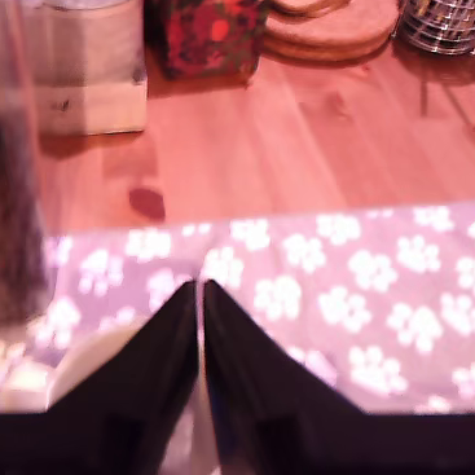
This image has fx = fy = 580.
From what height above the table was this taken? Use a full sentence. The lens's height over the table is 31.9 centimetres.
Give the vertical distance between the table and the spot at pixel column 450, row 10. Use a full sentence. Relative to the table, the height of the spot at pixel column 450, row 10 is 5.4 centimetres.
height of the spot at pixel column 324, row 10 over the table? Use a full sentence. Relative to the table, the height of the spot at pixel column 324, row 10 is 3.4 centimetres.
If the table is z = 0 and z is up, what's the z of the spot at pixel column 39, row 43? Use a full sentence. Measured up from the table, the spot at pixel column 39, row 43 is at 8.7 centimetres.
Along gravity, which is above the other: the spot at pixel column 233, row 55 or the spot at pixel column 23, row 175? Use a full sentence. Of the spot at pixel column 233, row 55 and the spot at pixel column 23, row 175, the spot at pixel column 23, row 175 is higher.
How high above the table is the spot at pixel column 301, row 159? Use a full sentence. The spot at pixel column 301, row 159 is 0.0 centimetres above the table.
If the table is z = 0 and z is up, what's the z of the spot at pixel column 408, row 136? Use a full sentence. The spot at pixel column 408, row 136 is 0.0 centimetres above the table.
